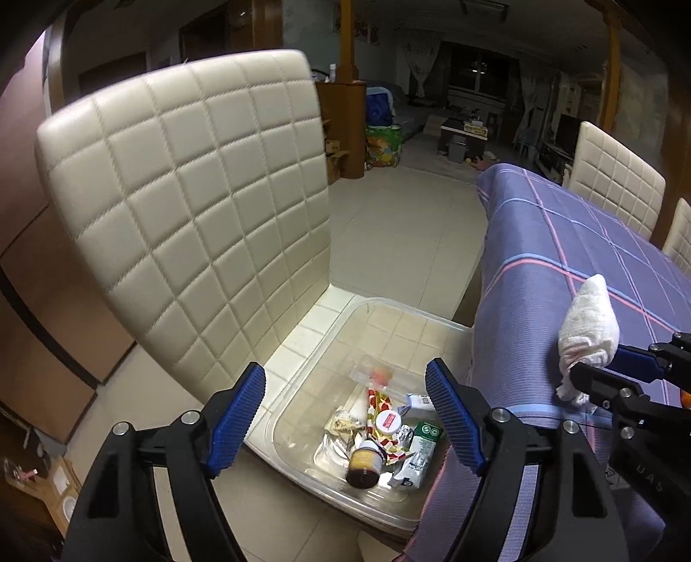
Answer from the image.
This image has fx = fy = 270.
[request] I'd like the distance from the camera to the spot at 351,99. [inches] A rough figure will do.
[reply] 66 in
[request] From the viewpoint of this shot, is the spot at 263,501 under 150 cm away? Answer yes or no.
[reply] yes
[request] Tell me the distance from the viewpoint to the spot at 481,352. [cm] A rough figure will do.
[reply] 22 cm
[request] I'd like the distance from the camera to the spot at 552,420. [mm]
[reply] 114 mm
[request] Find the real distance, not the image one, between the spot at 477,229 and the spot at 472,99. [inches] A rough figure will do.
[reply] 193 in
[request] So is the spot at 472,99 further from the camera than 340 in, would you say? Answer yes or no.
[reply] no
